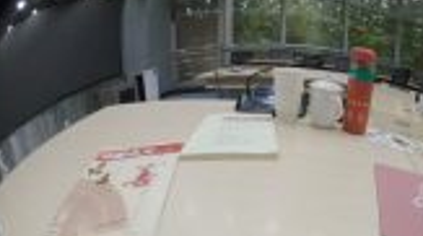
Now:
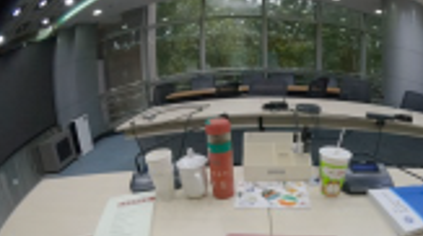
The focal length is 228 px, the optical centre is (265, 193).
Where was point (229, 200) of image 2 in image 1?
[362, 137]
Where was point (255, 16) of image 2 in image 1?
[336, 1]
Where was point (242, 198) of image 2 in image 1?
[375, 138]
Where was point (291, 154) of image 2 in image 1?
[415, 112]
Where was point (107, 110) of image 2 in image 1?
[177, 69]
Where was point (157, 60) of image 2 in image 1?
[234, 28]
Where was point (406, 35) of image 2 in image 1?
out of view
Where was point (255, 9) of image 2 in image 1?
out of view
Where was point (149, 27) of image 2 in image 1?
out of view
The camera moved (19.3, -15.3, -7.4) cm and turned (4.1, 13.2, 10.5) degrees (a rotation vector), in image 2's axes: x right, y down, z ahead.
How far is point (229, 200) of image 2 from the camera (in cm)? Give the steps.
Match in image 1: (362, 137)
Lens distortion: too large to triangulate
Estimated depth ~ 64.4 cm
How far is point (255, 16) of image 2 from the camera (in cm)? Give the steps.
Match in image 1: (336, 1)
Lens distortion: too large to triangulate
Estimated depth ~ 392.5 cm
